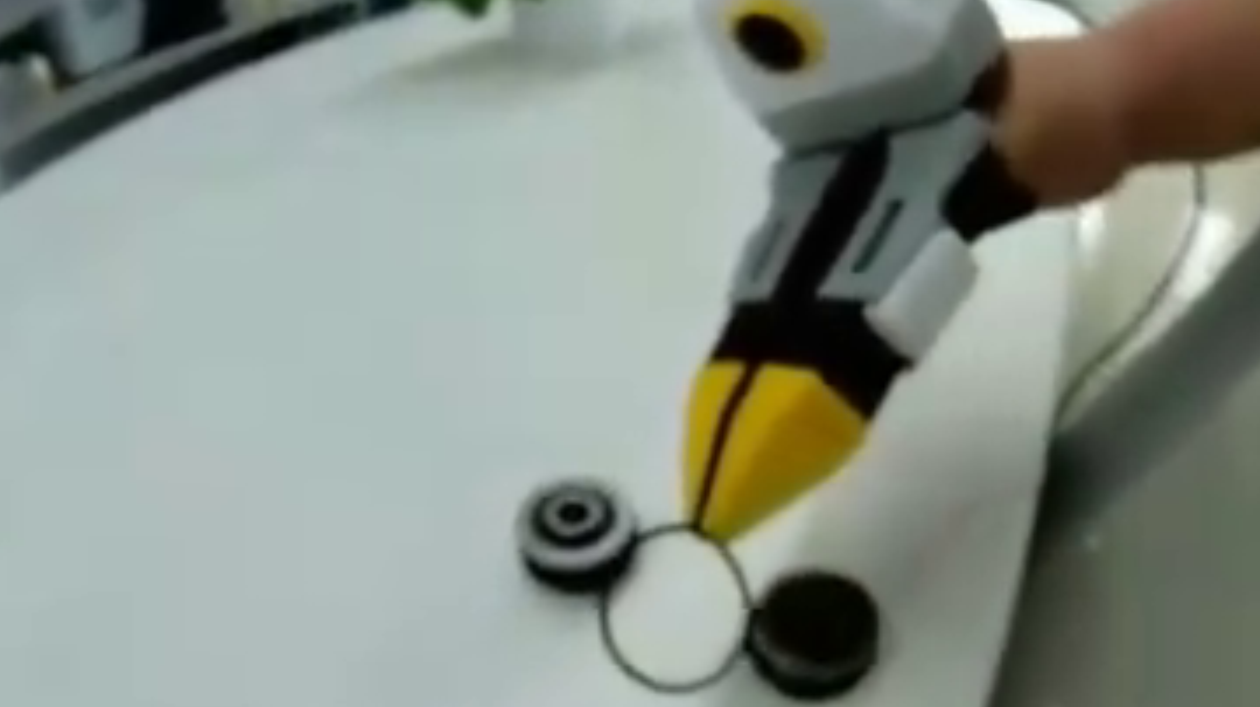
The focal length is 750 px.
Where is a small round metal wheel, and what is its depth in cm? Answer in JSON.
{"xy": [572, 526], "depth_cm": 26.0}
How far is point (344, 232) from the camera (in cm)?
48.0
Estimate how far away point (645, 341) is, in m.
0.374
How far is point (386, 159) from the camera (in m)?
0.589
